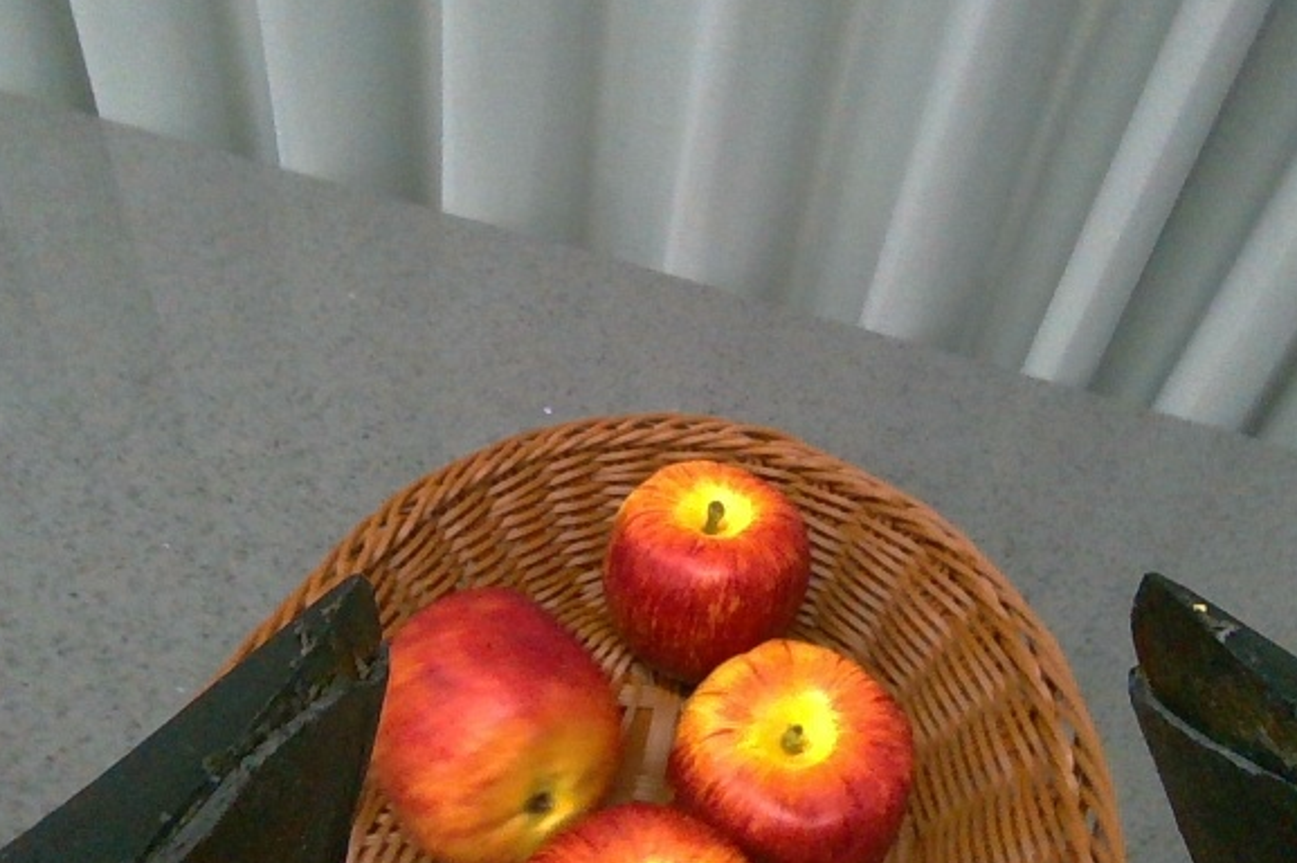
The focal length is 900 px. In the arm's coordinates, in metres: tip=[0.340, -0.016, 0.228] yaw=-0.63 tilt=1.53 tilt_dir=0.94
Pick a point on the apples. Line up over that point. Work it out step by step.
Apples: pixel (706, 562)
Spot straight below the gripper: below the picture
Offset right in the picture: about 0.024 m
Offset up in the picture: about 0.139 m
Picture right, in the arm's axes = (cos(yaw), sin(yaw)) = (cos(-0.63), sin(-0.63)) = (0.808, -0.589)
Picture up, in the arm's axes = (-sin(yaw), cos(yaw)) = (0.589, 0.808)
Move = offset right * picture right + offset up * picture up = 0.024 * (0.808, -0.589) + 0.139 * (0.589, 0.808) = (0.101, 0.098) m
Target = tip + move = (0.340, -0.016) + (0.101, 0.098) = (0.441, 0.082) m
Distance to move = sqrt(0.101^2 + 0.098^2) = 0.141 m
Lined up to begin with (within 0.02 m)? 0.141 >= 0.02, so no
